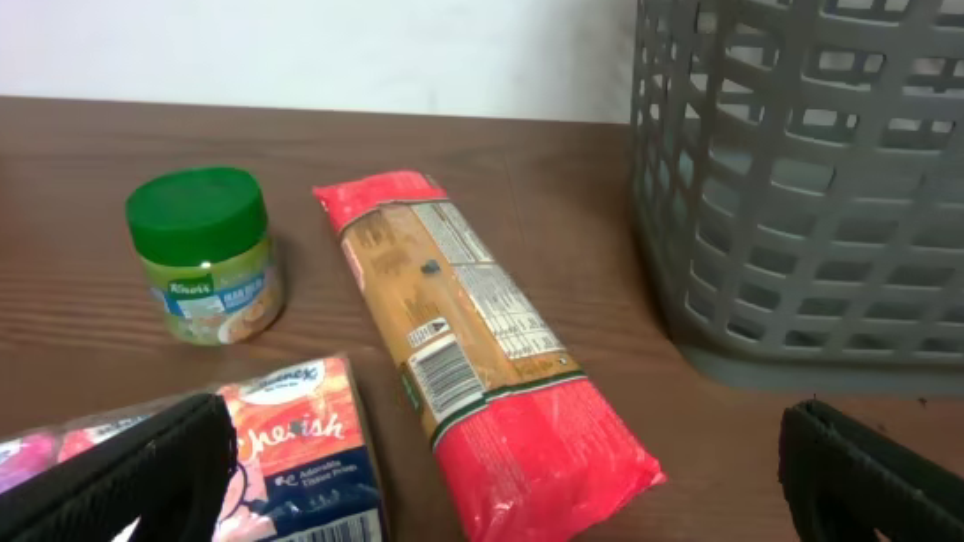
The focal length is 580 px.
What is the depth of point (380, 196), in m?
0.409
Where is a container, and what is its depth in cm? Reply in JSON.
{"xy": [195, 209], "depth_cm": 29.1}
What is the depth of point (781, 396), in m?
0.314
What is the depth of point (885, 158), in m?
0.219
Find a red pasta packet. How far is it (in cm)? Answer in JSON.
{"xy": [544, 459], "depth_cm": 24.0}
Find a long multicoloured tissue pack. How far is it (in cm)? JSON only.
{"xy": [304, 488], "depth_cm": 20.2}
